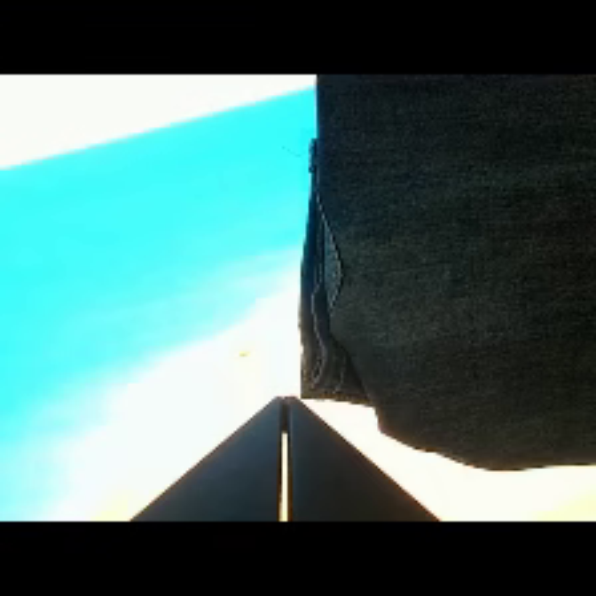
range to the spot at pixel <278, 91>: 0.472m.
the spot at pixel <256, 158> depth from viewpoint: 0.469m.
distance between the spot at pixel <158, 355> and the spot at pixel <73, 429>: 0.080m.
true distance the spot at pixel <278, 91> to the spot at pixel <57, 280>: 0.212m.
